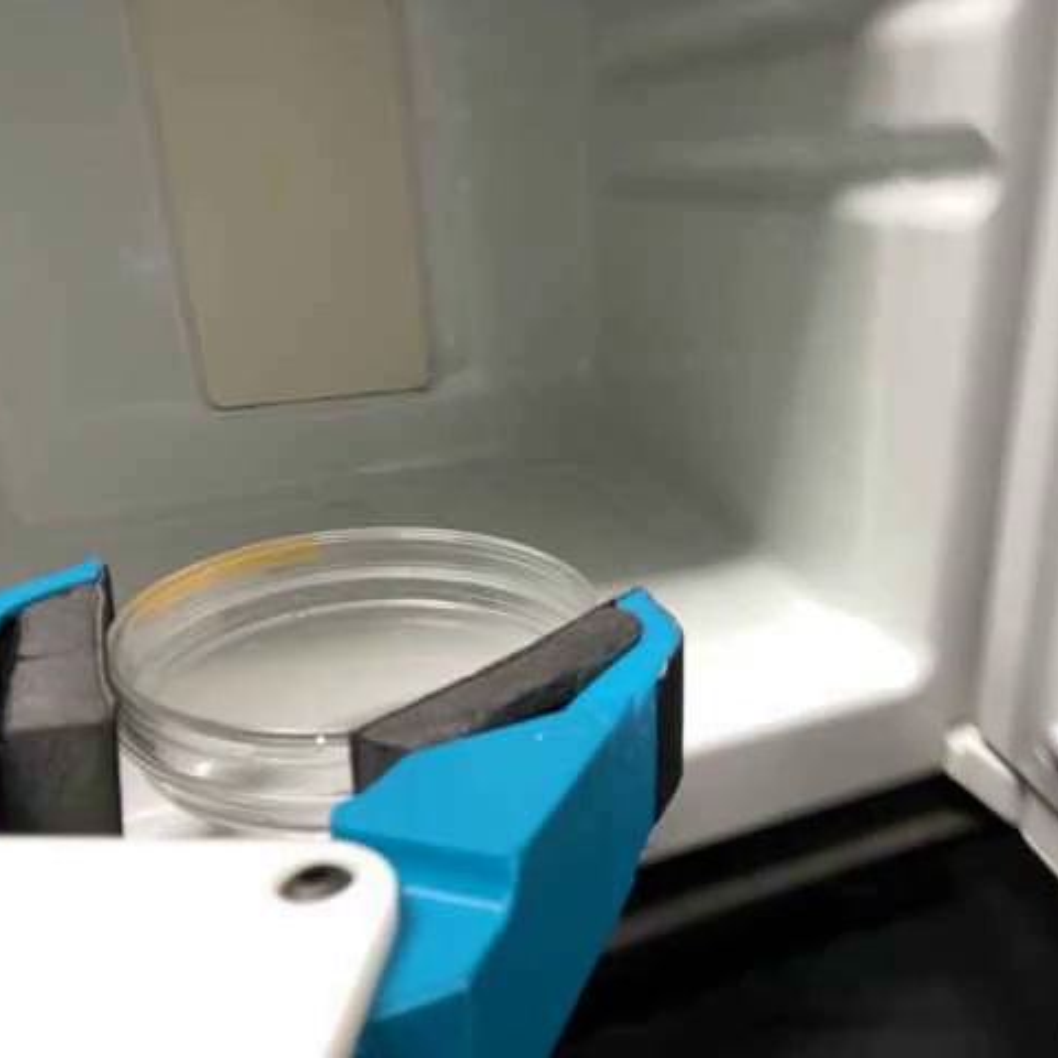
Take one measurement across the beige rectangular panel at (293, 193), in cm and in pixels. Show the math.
Actual span ≈ 11.0 cm
Opposite edges: (167, 206), (414, 181)
Span in the image = sqrt((414 - 167)^2 + (206 - 181)^2) = 248 px
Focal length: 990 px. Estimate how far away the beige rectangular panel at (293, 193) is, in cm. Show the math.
Depth = focal length * actual span / span in the image = 990 * 11.0 / 248 = 43.9 cm
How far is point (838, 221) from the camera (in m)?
0.326
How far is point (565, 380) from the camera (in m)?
0.543
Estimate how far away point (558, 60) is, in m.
0.483
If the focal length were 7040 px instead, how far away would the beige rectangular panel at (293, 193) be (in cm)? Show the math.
Depth = focal length * actual span / span in the image = 7040 * 11.0 / 248 = 312.3 cm
